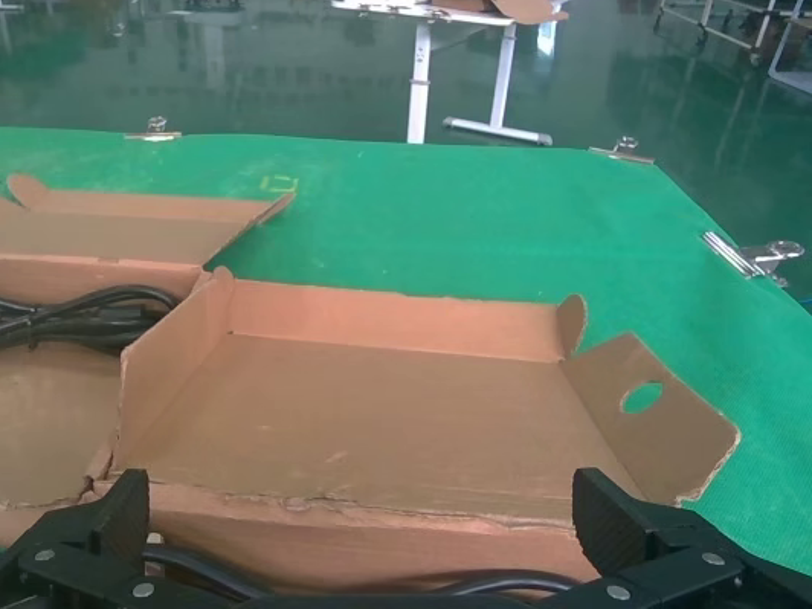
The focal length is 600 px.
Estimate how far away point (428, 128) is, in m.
2.593
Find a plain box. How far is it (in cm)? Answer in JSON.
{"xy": [331, 440], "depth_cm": 30.5}
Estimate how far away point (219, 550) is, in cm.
25.1
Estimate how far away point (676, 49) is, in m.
4.050
